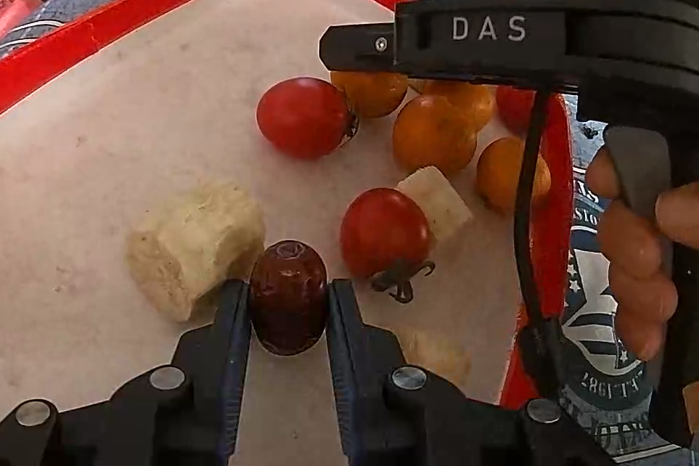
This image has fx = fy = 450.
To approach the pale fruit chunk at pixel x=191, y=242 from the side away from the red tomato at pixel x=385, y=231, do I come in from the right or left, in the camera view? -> left
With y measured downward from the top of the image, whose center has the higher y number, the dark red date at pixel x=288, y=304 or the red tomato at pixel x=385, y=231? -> the dark red date
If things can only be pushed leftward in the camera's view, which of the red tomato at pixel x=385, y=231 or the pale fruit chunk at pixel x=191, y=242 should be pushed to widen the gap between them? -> the pale fruit chunk
